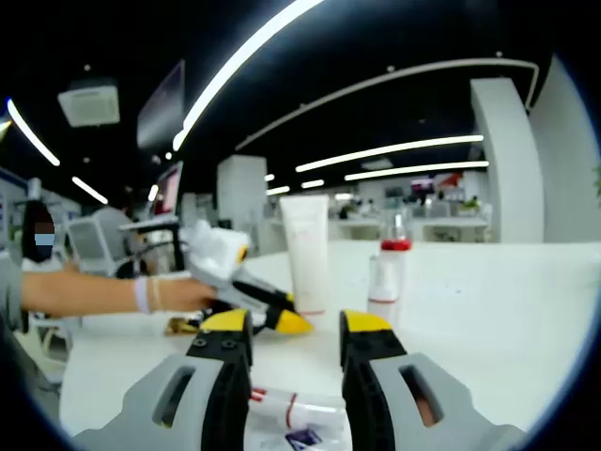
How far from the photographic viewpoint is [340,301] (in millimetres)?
356

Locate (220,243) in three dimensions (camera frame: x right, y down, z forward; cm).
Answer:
(-9.4, 2.3, 23.1)

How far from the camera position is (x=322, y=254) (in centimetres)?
24.9

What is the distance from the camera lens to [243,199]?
4.469 m

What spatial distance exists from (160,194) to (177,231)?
22.3 cm

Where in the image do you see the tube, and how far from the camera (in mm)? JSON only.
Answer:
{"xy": [307, 262], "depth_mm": 246}

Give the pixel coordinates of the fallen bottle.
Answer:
(291,413)

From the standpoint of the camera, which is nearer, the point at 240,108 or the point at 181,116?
the point at 181,116

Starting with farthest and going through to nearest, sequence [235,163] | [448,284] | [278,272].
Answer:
[235,163]
[278,272]
[448,284]

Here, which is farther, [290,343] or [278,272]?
[278,272]

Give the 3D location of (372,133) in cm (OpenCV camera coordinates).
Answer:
(162.0, -197.9, 379.3)

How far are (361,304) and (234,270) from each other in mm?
230

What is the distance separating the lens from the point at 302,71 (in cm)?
219.4

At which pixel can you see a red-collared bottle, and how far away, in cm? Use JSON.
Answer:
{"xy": [390, 268], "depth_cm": 16.6}

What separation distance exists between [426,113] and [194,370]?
4.020 meters

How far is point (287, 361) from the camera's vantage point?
195mm

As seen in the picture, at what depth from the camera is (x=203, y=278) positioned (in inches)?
9.00

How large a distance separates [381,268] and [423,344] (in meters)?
0.139

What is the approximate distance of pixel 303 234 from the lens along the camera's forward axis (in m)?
0.247

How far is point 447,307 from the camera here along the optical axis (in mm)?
247
